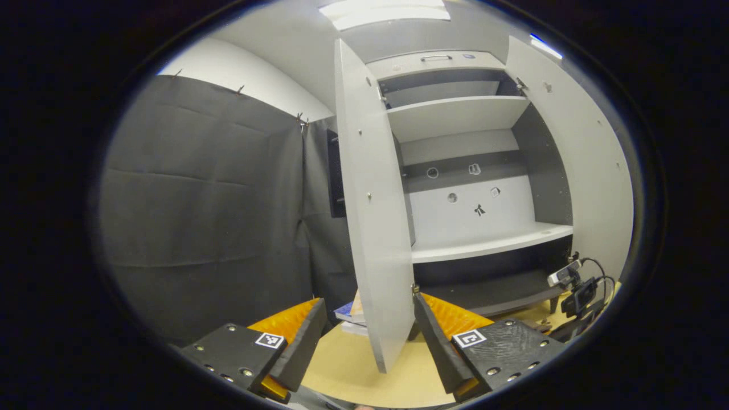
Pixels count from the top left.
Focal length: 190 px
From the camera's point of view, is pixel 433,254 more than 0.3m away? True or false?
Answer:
True
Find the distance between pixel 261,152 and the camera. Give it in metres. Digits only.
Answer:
0.961
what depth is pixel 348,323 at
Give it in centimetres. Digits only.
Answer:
47.7
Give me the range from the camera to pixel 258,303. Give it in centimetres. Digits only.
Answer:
71.5
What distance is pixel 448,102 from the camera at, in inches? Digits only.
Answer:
16.1
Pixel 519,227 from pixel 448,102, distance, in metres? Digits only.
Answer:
0.578
